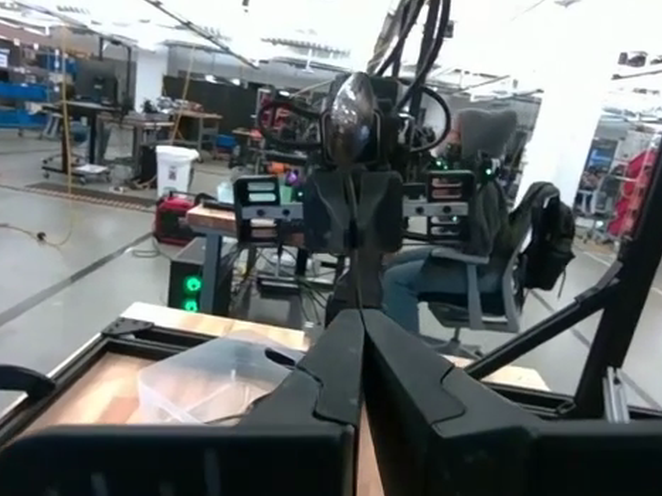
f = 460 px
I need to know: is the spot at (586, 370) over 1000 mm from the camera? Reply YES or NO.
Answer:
NO.
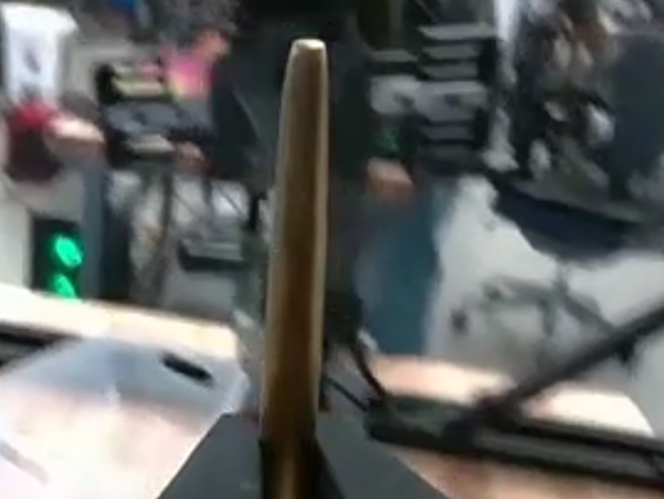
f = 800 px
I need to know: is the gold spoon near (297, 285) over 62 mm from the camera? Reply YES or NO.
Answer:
YES.
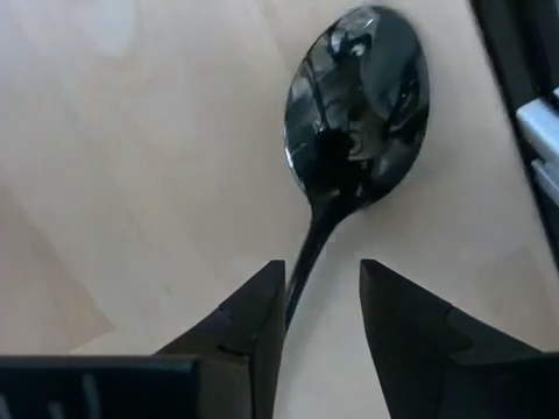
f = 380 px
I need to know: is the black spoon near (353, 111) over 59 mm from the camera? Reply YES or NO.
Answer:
YES.
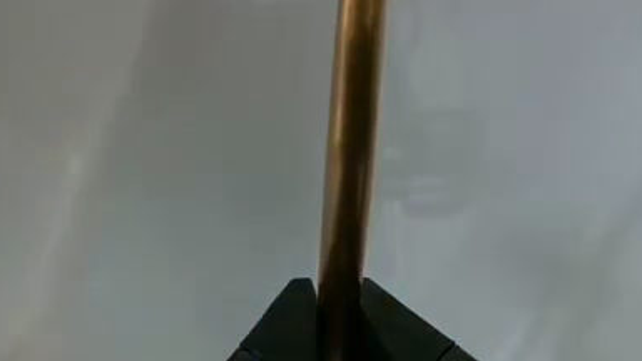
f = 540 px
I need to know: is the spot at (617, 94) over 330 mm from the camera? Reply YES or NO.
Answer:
NO.
